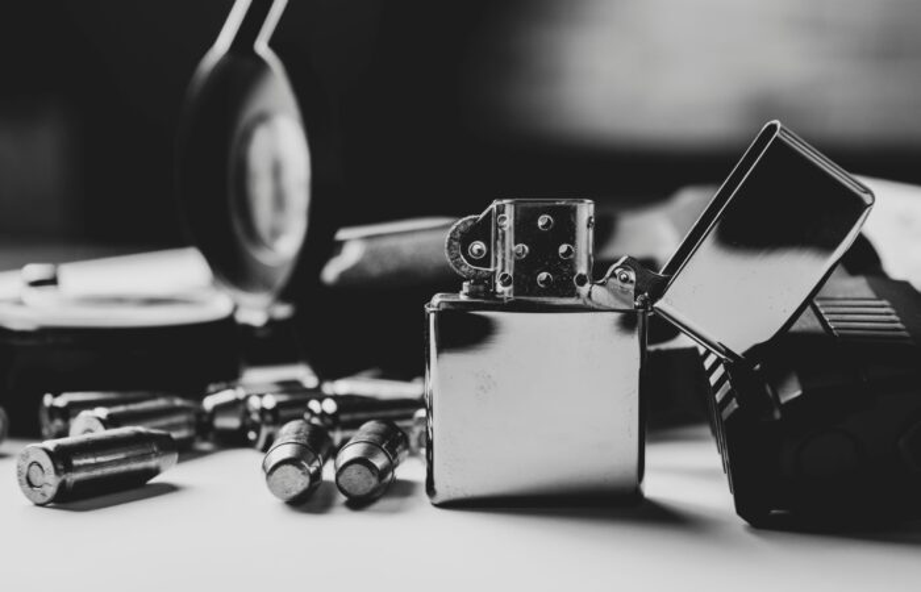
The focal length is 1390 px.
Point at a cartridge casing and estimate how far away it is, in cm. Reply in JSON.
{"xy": [94, 463], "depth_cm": 24.6}
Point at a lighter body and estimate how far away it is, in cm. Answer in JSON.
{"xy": [532, 400], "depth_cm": 23.8}
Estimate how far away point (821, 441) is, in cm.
22.6
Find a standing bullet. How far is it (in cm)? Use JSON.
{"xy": [296, 461], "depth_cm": 24.2}
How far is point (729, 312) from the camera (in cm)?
23.3
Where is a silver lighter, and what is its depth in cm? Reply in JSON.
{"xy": [588, 336], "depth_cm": 23.7}
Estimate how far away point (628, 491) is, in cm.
24.2
